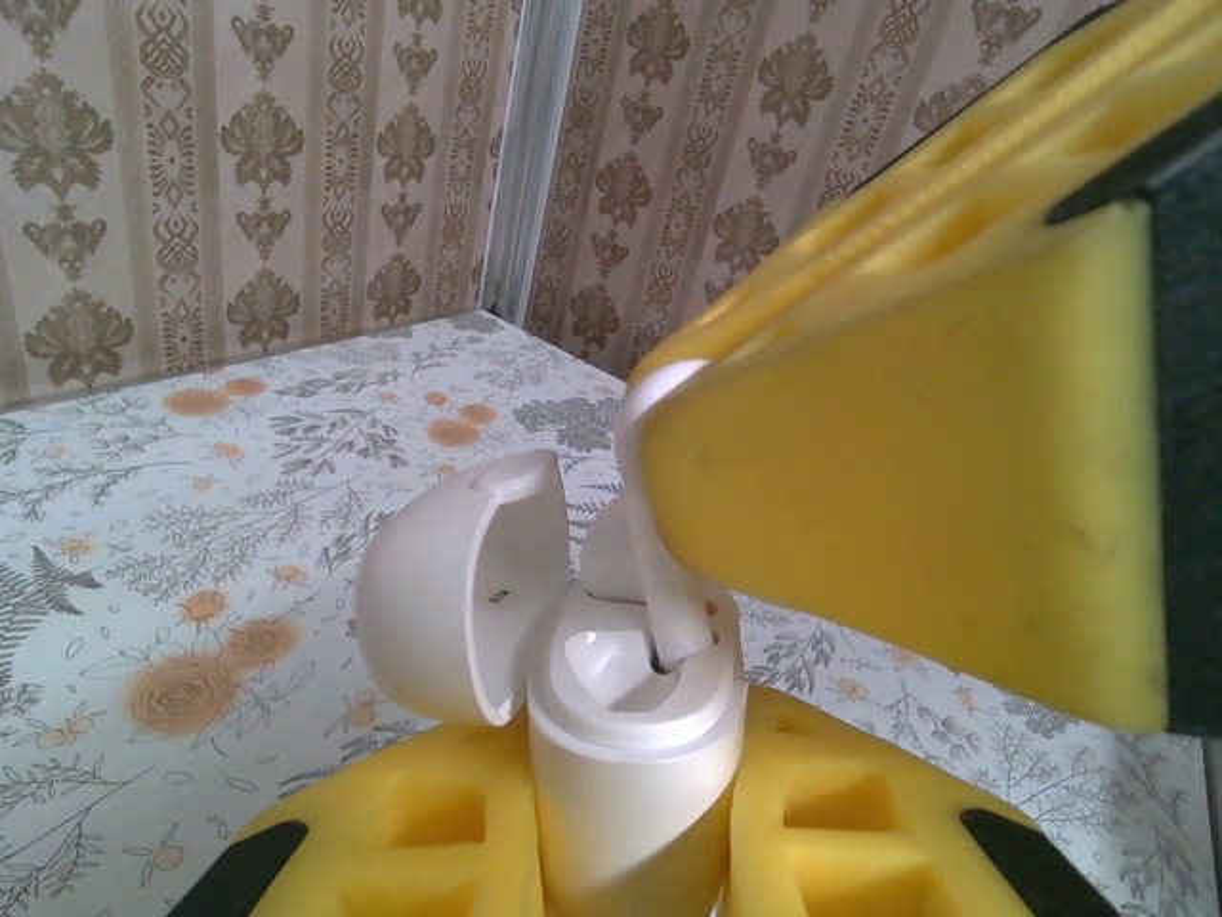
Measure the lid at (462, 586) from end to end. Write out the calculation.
Real size ≈ 2.3 cm
Endpoints: (462, 470), (462, 723)
Size in pixels = 723 − 470 = 253 px
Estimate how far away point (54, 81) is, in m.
0.45
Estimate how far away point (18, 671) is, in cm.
32.0
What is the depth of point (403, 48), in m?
0.63
